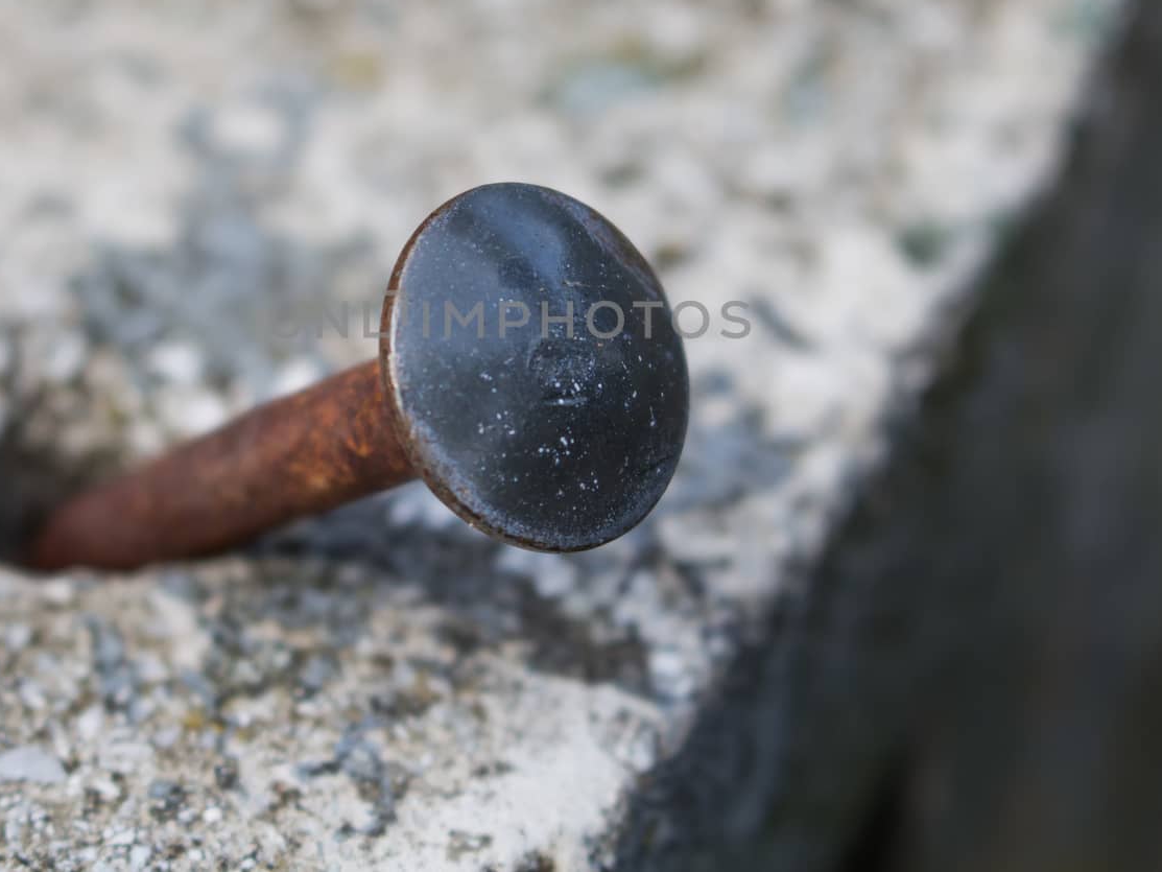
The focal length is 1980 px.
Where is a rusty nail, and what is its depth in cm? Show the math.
Position in the image: (442, 404)
Edge pixels: (21, 560), (667, 314)
Size in pixels = √((667 − 21)² + (560 − 314)²) = 691 px
Real size ≈ 3.9 cm
Distance = focal length × real size ÷ size in pixels = 1980 × 3.9 ÷ 691 = 11.2 cm
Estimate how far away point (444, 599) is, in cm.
13.4
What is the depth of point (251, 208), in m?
0.157
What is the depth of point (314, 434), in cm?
12.0
